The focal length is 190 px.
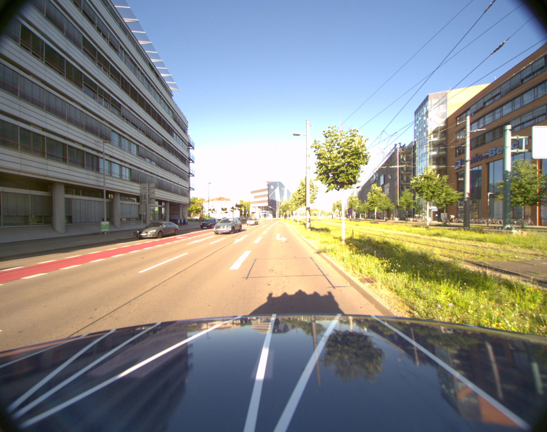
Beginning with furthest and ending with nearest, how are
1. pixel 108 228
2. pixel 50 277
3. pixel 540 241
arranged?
pixel 108 228 > pixel 540 241 > pixel 50 277

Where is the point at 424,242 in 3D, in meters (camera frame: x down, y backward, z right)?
(1.57, -12.60, 9.87)

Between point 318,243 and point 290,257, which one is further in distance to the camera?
point 318,243

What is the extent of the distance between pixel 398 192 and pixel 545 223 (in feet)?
127

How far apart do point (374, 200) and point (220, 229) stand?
83.0ft

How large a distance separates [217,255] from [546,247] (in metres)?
15.1

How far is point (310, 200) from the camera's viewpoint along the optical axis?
64.5 feet

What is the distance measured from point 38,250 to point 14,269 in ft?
17.1

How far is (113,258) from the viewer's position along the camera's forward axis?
8.88 m

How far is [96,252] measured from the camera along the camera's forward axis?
10.6 meters

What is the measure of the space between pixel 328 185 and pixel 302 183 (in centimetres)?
1076

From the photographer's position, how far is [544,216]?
25034 millimetres

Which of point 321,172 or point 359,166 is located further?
point 321,172

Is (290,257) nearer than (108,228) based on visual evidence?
Yes

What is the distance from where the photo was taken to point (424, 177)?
64.0ft

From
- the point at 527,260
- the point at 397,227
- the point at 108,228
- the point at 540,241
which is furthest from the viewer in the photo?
the point at 397,227

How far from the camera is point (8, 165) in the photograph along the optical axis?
37.0 feet

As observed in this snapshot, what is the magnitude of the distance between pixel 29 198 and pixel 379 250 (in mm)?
22378

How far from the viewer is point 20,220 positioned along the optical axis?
1292 centimetres

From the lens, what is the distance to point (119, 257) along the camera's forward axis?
8939mm

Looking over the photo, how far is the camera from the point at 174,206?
43.5 m

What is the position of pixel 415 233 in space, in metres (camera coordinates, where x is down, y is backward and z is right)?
(1.35, -17.11, 12.56)

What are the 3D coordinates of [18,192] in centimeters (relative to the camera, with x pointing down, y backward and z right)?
(-165, -1260, -1677)
